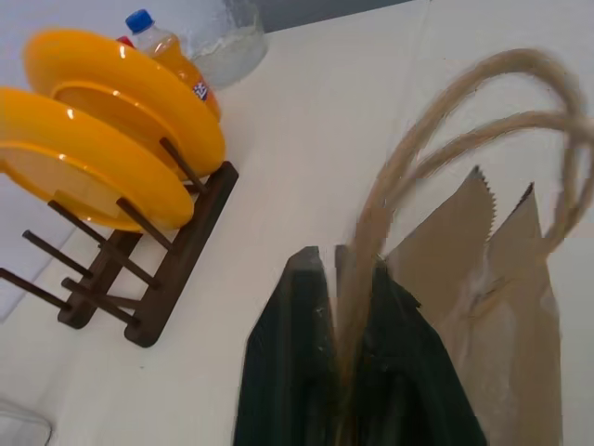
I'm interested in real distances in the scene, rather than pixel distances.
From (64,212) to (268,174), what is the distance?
196mm

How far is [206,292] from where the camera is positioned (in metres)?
0.33

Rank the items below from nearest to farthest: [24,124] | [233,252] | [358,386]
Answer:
[358,386]
[24,124]
[233,252]

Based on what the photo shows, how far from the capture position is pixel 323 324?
0.212 ft

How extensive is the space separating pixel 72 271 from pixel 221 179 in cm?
20.4

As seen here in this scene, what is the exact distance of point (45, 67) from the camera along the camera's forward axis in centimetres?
30.0

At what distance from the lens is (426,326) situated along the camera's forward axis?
67 millimetres

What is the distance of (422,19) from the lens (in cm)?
49.3

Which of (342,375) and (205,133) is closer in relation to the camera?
(342,375)

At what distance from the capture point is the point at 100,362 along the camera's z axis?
0.32m

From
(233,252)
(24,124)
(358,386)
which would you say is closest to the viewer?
(358,386)

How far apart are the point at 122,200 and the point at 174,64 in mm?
217

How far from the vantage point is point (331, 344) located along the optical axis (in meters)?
0.06

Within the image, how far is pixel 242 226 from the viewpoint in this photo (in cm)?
36.2

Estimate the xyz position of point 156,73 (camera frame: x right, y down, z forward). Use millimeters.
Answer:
(-112, -123, 295)

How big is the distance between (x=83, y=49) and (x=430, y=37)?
0.39 m

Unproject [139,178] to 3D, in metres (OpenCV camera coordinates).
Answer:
(-0.120, -0.037, 0.285)

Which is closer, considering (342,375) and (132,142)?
(342,375)

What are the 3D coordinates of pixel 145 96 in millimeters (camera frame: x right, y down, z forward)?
(-124, -108, 303)

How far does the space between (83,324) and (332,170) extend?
0.29m

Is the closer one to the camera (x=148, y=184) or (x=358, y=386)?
(x=358, y=386)

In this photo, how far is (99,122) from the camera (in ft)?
0.85

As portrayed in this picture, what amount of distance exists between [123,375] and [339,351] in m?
0.30
